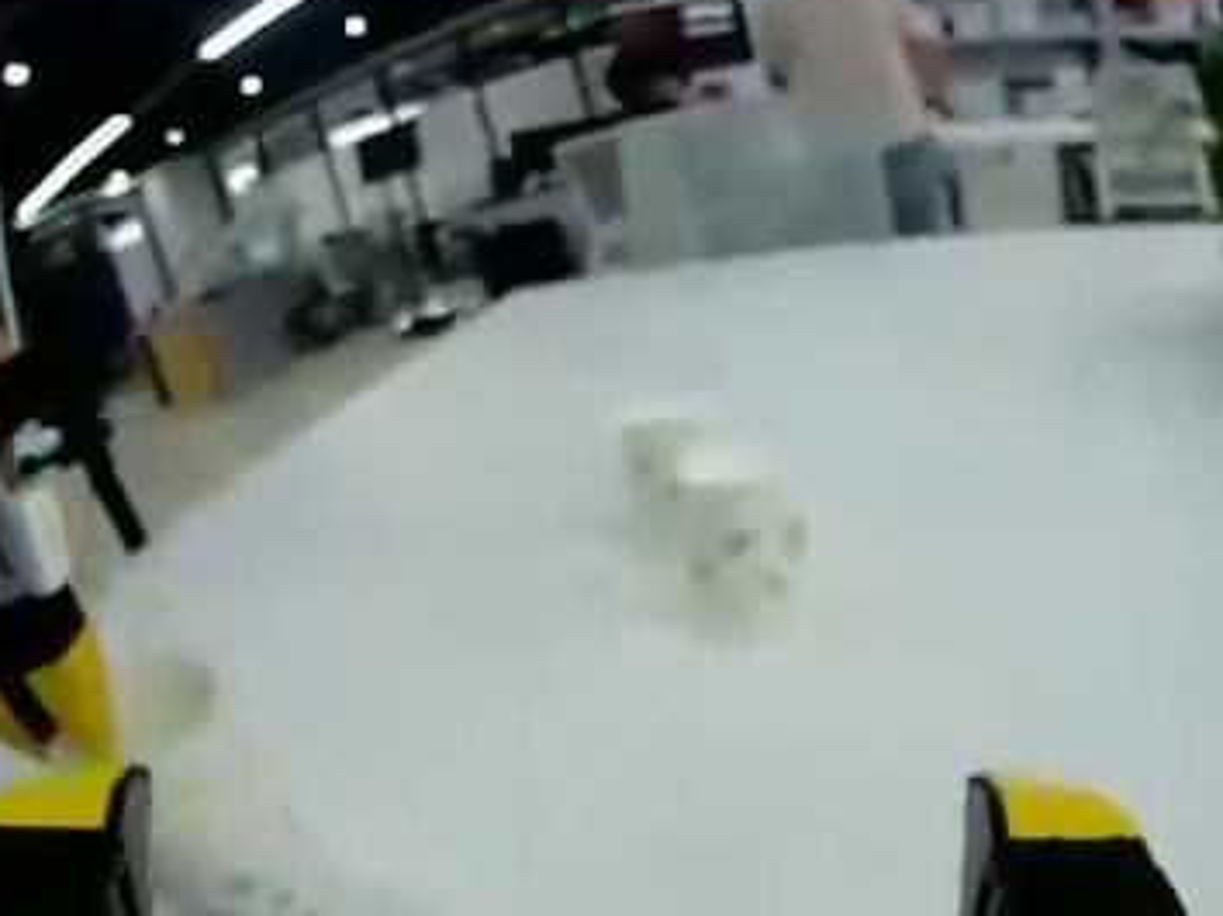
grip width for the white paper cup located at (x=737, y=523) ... 2.5 inches
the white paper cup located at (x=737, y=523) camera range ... 12.3 inches
